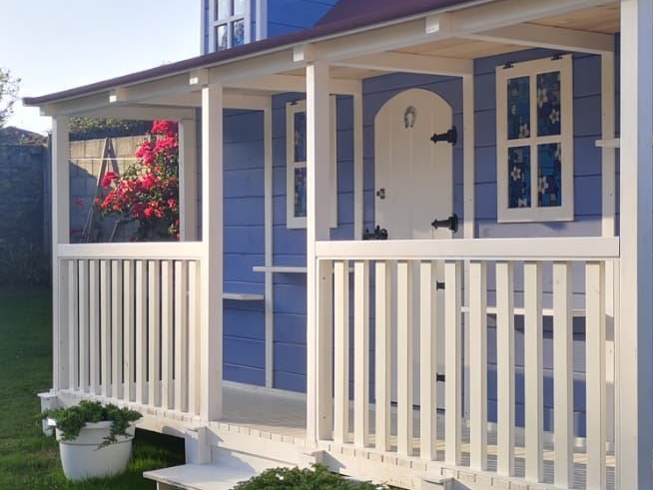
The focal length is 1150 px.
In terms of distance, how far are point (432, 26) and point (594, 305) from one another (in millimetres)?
1357

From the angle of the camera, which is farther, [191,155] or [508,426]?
[191,155]

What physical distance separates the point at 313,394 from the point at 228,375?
2.99m

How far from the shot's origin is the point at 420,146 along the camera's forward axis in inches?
250

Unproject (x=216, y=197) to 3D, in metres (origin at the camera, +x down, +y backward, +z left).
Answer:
(-0.25, -6.09, 0.56)

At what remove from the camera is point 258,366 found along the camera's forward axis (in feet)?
25.9

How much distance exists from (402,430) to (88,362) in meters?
3.21

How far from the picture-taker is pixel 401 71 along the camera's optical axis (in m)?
6.00

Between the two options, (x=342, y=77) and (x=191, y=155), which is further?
(x=191, y=155)

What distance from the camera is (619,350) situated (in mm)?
3788

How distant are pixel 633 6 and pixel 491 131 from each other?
2.16 m

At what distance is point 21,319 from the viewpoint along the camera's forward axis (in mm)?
13473

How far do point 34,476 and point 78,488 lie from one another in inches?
15.4

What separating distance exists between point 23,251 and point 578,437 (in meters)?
11.5

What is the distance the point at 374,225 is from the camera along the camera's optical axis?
22.1ft

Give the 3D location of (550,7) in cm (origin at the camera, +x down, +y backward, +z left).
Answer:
(-85, -403, -80)

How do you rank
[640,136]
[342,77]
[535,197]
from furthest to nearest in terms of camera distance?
[342,77] → [535,197] → [640,136]

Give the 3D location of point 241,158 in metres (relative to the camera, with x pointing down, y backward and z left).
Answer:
(-0.60, -8.06, 0.58)

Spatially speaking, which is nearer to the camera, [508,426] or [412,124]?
[508,426]

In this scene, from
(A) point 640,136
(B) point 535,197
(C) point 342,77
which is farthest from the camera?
(C) point 342,77

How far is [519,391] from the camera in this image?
585 centimetres

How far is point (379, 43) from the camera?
492 cm

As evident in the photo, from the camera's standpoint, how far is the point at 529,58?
5.62 m
